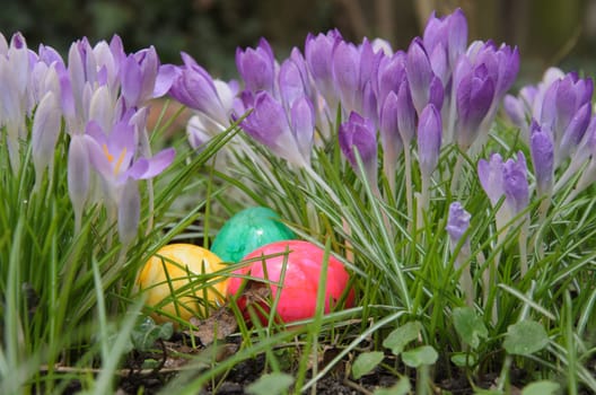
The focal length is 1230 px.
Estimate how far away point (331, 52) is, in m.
0.606
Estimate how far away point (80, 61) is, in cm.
53.7
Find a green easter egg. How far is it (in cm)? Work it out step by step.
Pixel: (250, 234)
Opposite edges: (211, 248), (279, 221)
Apparent size = √((279 - 211)² + (248 - 221)²) = 73 px
Physical size ≈ 3.7 cm
Distance from the camera = focal length · physical size / apparent size = 1230 · 3.7 / 73 = 62.3 cm
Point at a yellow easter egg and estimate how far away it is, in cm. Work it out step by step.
Pixel: (182, 281)
Opposite edges: (137, 284), (226, 279)
Apparent size = √((226 - 137)² + (284 - 279)²) = 89 px
Physical size ≈ 4.2 cm
Distance from the camera = focal length · physical size / apparent size = 1230 · 4.2 / 89 = 58.0 cm
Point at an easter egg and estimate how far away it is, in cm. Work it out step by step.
Pixel: (294, 279)
Opposite edges: (235, 272), (352, 289)
Apparent size = √((352 - 235)² + (289 - 272)²) = 118 px
Physical size ≈ 5.5 cm
Distance from the camera = focal length · physical size / apparent size = 1230 · 5.5 / 118 = 57.3 cm
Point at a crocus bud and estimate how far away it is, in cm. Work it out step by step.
Pixel: (45, 133)
Opposite edges: (37, 187), (51, 91)
Apparent size = √((51 - 37)² + (187 - 91)²) = 97 px
Physical size ≈ 3.9 cm
Distance from the camera = focal length · physical size / apparent size = 1230 · 3.9 / 97 = 49.5 cm
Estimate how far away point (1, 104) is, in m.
0.530
